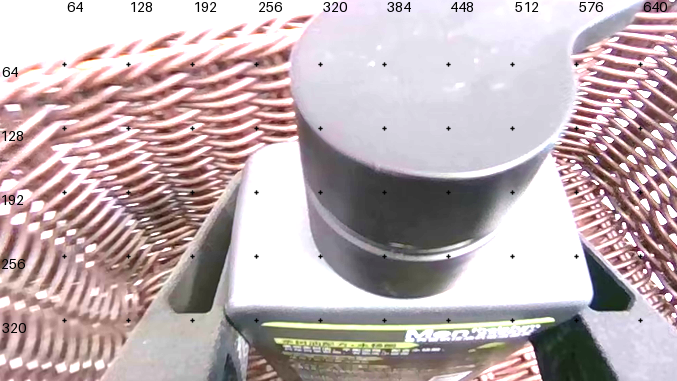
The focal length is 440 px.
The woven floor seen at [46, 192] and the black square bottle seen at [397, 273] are 13.1 centimeters apart.
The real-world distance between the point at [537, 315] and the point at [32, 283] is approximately 14.3 centimeters.
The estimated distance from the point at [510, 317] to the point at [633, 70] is 16.9 centimeters.
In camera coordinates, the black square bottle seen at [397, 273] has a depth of 6.4 centimeters.
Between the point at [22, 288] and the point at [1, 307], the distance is 0.9 centimeters.
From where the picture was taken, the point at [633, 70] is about 18.9 centimeters away.
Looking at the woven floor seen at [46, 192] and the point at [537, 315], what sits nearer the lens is the point at [537, 315].
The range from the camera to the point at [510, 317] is 7.6 centimeters.
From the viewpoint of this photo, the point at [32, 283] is 13.5 centimeters away.
